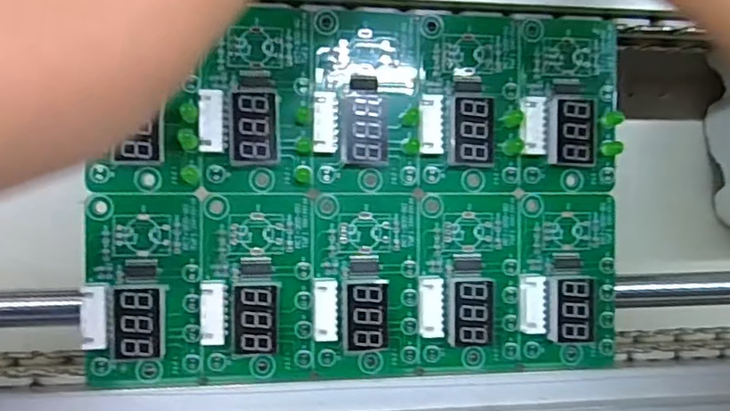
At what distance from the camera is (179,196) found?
19.9 cm

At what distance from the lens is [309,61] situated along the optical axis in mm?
203

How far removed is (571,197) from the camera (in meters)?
0.218

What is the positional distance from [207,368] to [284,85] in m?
0.099

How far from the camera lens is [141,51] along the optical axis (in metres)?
0.083

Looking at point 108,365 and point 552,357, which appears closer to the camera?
point 108,365

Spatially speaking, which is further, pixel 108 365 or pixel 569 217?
pixel 569 217

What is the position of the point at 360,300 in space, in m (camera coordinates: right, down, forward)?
(-0.001, 0.032, 0.200)

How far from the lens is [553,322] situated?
0.211 m

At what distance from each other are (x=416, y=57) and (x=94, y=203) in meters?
0.118

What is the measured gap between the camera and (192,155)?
19.7 centimetres

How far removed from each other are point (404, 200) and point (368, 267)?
0.027 metres

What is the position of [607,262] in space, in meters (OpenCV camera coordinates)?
(0.089, 0.021, 0.219)

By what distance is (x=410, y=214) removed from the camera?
20.9cm

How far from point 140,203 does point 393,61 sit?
9.7 centimetres

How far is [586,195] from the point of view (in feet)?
0.715

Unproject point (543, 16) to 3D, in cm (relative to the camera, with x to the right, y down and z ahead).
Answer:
(6.5, -6.8, 21.7)

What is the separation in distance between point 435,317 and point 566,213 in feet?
0.202

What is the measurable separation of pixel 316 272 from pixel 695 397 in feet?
0.459

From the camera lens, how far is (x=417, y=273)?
0.210 m
